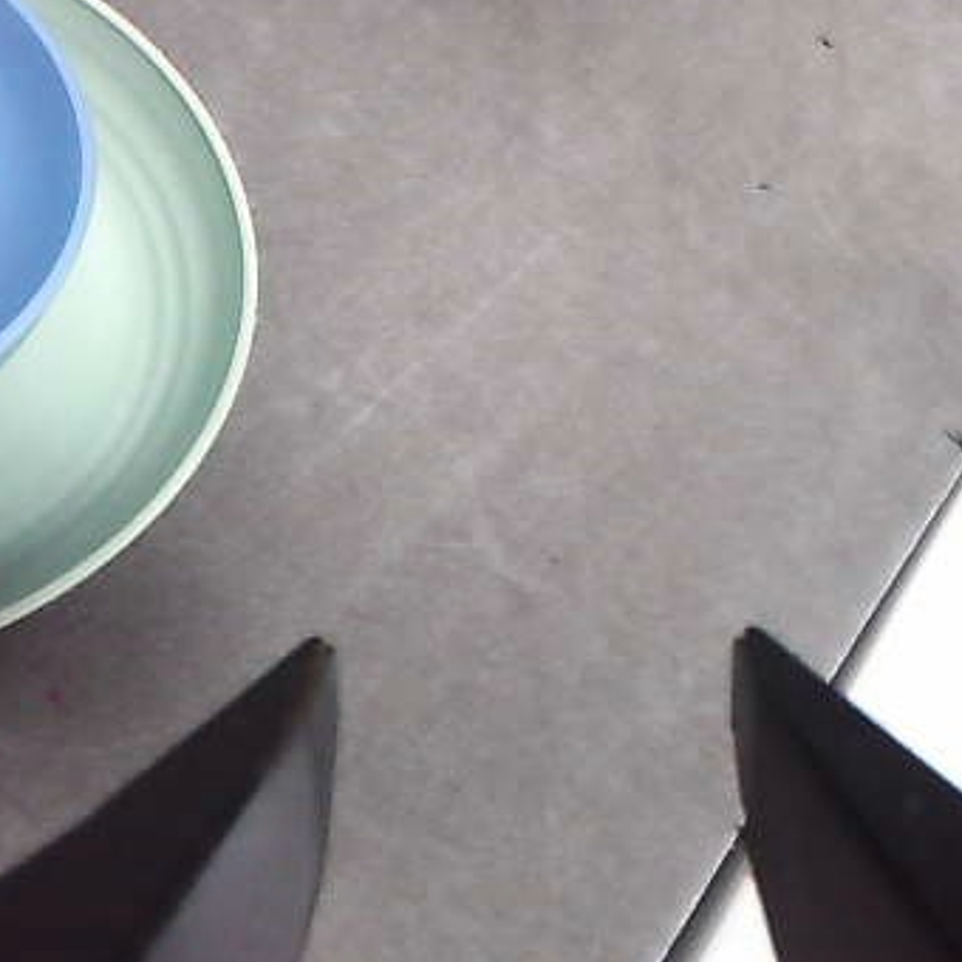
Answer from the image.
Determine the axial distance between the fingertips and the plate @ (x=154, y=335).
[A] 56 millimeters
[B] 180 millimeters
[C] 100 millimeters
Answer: B
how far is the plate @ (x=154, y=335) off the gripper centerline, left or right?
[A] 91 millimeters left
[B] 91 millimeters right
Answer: A
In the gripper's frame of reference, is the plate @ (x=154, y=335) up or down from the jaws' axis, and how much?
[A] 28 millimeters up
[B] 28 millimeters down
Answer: B
